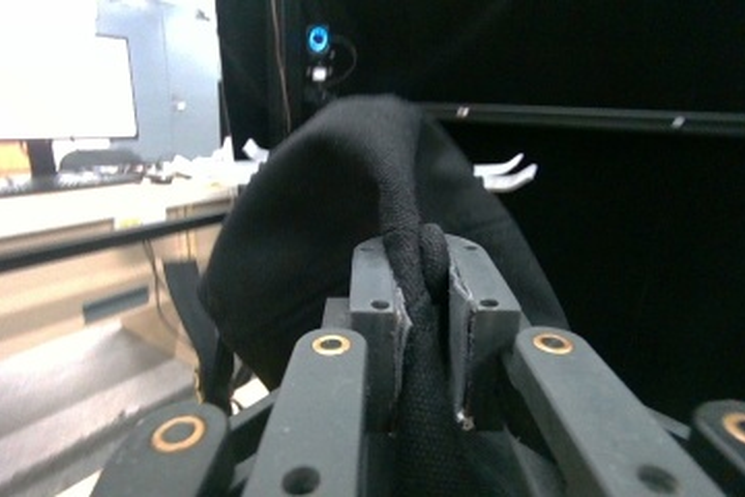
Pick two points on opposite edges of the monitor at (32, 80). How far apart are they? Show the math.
Physical span ~ 37.8 cm
Edge pixels: (30, 158), (34, 38)
Apparent span = sqrt((34 - 30)**2 + (158 - 38)**2) = 120 px
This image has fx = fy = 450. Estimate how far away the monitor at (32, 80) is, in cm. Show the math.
Distance = focal length * physical span / apparent span = 450 * 37.8 / 120 = 141.8 cm
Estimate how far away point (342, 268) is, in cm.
16.1
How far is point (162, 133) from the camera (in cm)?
415.6
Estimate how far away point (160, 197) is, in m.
1.419
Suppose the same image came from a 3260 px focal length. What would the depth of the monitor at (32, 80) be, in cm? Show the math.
Distance = focal length * physical span / apparent span = 3260 * 37.8 / 120 = 1026.9 cm
